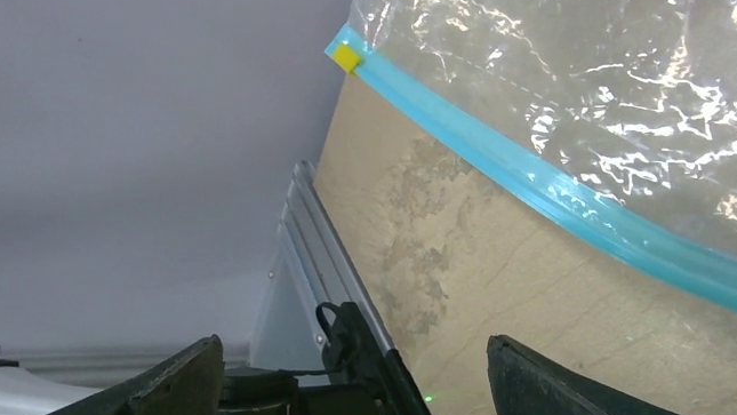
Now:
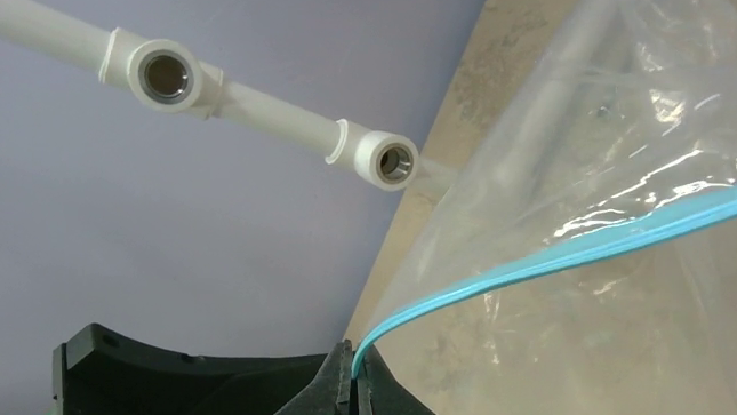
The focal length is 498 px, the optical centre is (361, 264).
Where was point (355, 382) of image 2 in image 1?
on the gripper
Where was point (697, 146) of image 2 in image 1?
out of view
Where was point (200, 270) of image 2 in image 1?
[112, 24]
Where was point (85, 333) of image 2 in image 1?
moved
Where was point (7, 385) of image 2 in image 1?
out of view
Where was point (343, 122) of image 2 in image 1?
out of view
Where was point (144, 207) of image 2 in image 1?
out of view
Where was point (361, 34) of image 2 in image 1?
out of view
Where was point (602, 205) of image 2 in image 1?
out of view
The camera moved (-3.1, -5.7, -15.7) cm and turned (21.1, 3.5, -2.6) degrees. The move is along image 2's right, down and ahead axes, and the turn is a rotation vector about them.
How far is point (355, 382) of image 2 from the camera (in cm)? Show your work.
In image 1: it moves with the camera, so can't triangulate
Depth by eye ≈ 10.2 cm
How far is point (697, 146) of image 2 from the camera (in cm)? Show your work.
In image 1: out of view, so can't triangulate
Depth by eye ≈ 29.4 cm
